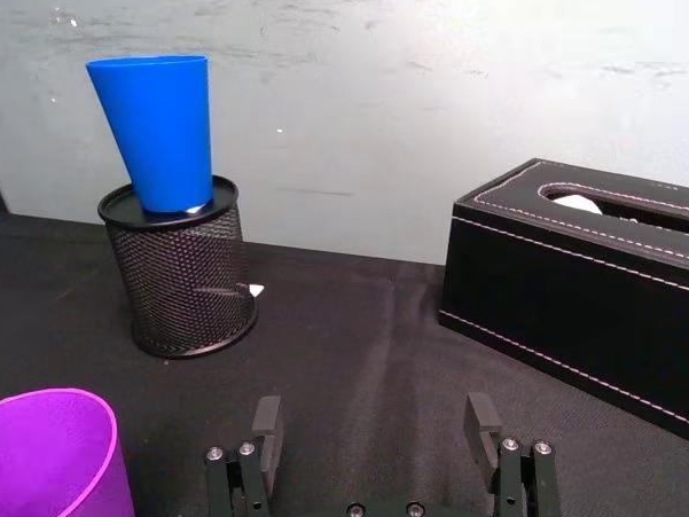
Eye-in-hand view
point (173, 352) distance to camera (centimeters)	29.4
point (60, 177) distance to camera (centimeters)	83.5
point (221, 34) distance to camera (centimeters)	62.3
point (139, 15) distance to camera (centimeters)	64.2
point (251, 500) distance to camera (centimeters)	12.6
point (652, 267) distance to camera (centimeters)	22.0
